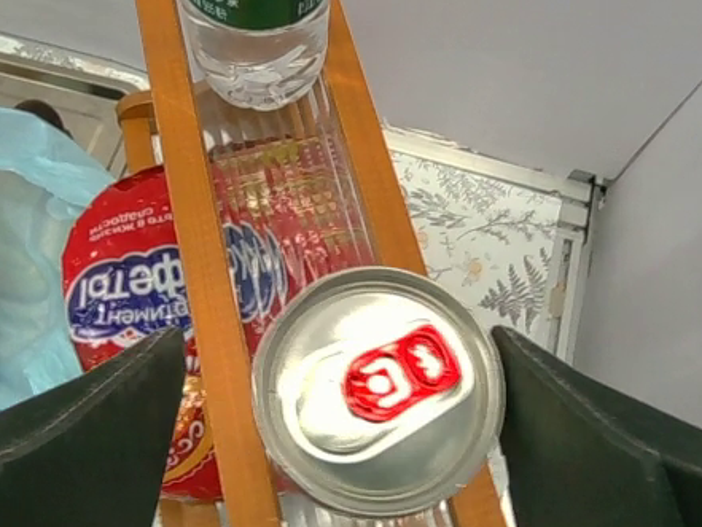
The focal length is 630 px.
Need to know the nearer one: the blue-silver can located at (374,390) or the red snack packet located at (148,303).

The blue-silver can is in front.

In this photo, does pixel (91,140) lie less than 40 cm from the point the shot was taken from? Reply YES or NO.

NO

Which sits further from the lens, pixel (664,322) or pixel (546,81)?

Pixel (546,81) is more distant.

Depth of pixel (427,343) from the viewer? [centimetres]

Depth: 13.5 cm.

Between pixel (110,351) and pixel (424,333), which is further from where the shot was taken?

I'd go with pixel (110,351).

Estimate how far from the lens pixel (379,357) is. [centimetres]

It's roughly 13.4 cm from the lens.

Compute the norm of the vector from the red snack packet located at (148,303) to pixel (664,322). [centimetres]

I get 36.6 cm.

